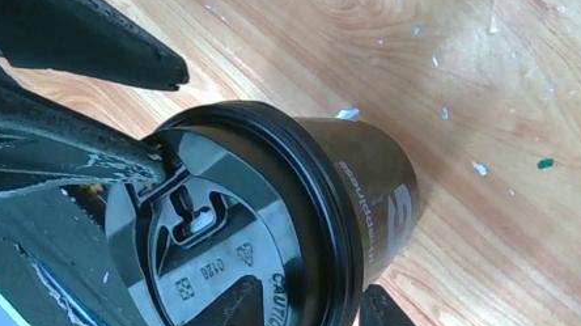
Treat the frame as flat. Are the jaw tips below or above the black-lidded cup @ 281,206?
The jaw tips appear below the black-lidded cup @ 281,206 in the frame.
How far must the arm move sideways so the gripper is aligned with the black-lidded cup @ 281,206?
Lining my fingers up with the black-lidded cup @ 281,206 takes a sideways move of 0.7 cm to the left.
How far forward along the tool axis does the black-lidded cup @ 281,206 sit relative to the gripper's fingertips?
Measured along the approach axis, the fingertips are short of the black-lidded cup @ 281,206 by 1.4 cm.
